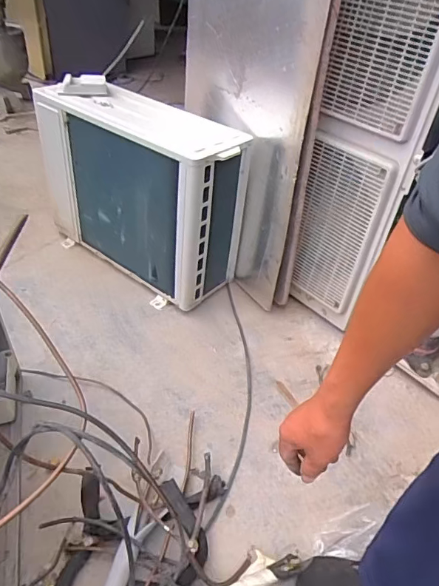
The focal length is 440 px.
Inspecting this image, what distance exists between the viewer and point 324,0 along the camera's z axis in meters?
1.015

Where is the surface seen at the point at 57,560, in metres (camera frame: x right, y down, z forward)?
(-0.337, 0.555, 0.917)

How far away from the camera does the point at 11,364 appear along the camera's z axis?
1.219 m

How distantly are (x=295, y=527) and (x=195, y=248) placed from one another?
821mm

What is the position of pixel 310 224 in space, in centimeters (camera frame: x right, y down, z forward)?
(30.6, -22.9, 147.8)

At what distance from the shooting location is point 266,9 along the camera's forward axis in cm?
117.2

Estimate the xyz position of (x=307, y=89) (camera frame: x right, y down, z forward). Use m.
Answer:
(0.227, -0.522, 1.134)

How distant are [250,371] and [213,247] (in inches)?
17.26

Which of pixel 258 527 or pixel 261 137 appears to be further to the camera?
pixel 261 137

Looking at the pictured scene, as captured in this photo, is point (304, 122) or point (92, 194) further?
point (92, 194)

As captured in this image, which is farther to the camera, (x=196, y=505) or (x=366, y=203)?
(x=366, y=203)

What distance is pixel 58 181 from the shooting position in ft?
5.632

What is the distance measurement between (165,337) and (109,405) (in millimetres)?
307

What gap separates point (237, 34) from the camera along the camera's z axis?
1.305 meters

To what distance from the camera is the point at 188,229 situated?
4.502ft

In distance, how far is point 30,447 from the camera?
1.027 metres

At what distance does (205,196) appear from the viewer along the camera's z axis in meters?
1.289

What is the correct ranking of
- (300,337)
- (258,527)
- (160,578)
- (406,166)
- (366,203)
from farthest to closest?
(300,337) > (366,203) > (406,166) > (258,527) > (160,578)

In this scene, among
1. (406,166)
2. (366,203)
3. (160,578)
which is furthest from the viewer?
(366,203)

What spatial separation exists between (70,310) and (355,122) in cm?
106.6

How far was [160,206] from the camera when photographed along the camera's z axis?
1.357 m

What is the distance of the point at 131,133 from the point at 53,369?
74.5cm

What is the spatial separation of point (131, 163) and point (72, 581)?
3.542 ft
